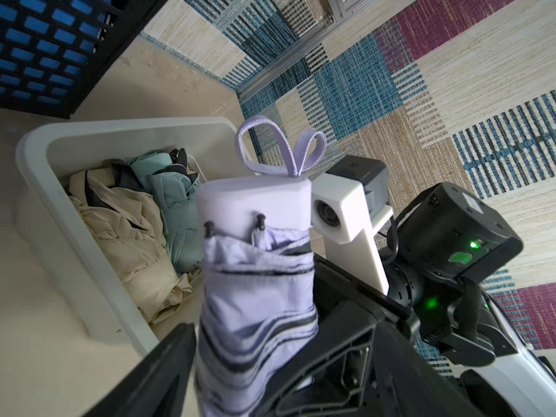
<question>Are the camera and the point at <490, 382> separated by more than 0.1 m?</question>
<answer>Yes</answer>
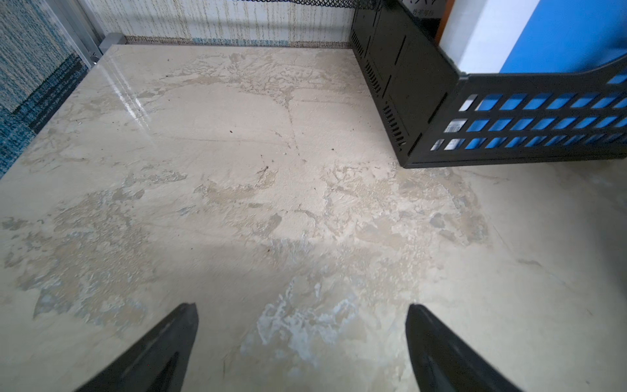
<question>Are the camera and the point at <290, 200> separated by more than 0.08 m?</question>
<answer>Yes</answer>
